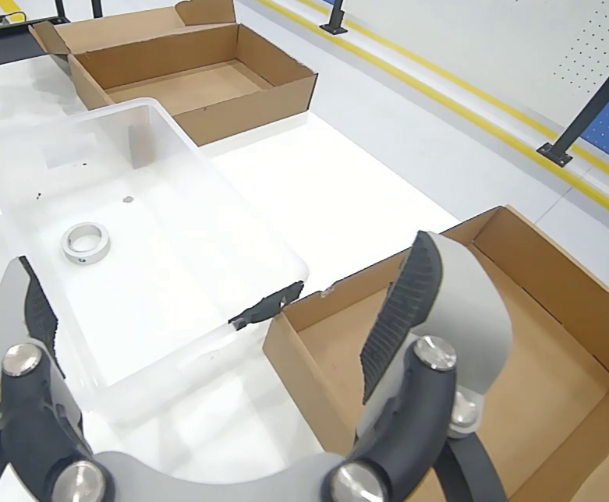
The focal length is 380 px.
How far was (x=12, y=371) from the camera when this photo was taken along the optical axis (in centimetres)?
6.9

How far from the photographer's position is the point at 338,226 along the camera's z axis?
485 millimetres

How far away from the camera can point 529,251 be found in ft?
1.505

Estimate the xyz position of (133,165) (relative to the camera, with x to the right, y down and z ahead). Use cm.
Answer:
(-22.3, -10.4, 45.5)

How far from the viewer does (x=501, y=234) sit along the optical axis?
1.558 ft

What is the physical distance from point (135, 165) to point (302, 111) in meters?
0.303

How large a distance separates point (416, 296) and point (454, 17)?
2300 mm

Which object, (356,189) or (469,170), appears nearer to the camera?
(356,189)

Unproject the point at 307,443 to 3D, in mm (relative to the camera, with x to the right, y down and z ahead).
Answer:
(0, 160, 325)

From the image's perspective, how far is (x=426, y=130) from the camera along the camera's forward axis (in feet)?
6.386

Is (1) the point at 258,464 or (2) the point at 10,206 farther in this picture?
(2) the point at 10,206

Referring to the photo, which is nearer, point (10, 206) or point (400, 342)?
point (400, 342)

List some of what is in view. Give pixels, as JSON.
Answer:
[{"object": "ring", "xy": [85, 241]}]

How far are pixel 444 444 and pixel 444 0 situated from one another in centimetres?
232.9

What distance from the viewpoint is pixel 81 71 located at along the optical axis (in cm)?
46.7

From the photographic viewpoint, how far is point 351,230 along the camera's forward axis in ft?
1.589

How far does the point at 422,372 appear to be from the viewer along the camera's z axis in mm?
84

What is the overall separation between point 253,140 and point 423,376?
515 millimetres
